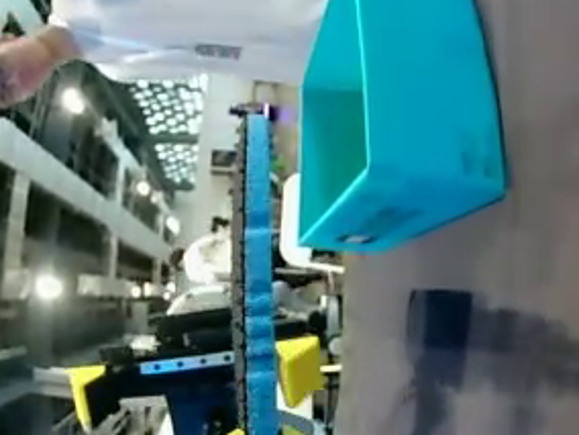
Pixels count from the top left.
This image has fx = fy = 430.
Which has the larger distance to the camera, point (480, 368) or point (111, 154)?
Point (111, 154) is deeper.

Determine whether point (43, 103) or point (172, 127) is closer to the camera.
Point (43, 103) sits closer.

Depth of point (54, 141) from the viewer?
It's about 612 cm away.

What's the camera's distance to point (117, 229)?
757 cm from the camera.

How far away does point (39, 150) sit from the point where this was shot?
566 cm or so.

